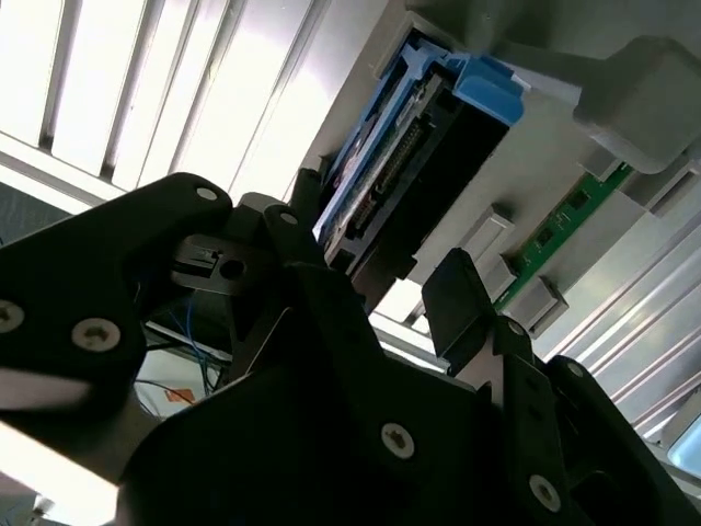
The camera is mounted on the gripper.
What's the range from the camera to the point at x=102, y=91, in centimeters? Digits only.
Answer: 25.8
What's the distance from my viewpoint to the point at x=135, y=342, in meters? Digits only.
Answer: 0.064
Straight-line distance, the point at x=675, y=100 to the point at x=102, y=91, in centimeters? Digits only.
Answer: 28.2
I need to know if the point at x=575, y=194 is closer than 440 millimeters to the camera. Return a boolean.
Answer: True
